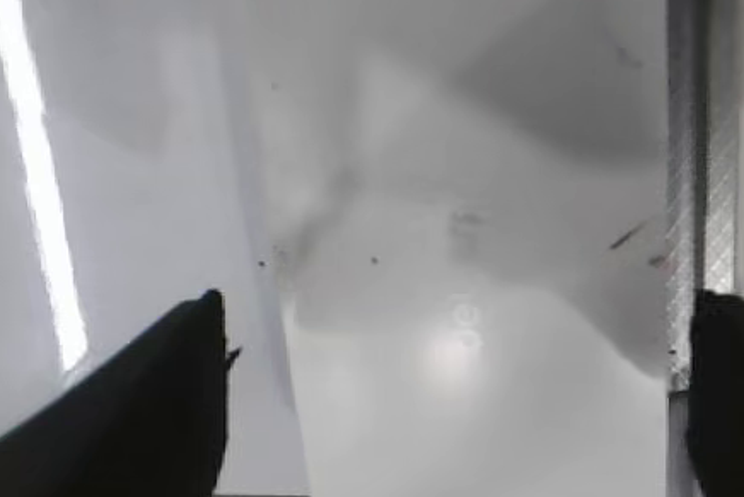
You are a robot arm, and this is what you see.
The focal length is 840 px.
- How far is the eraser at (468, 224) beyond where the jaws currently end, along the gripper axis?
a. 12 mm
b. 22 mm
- b
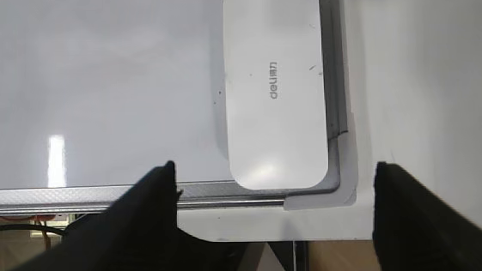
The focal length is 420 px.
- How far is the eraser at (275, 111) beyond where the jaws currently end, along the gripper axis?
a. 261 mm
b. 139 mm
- b
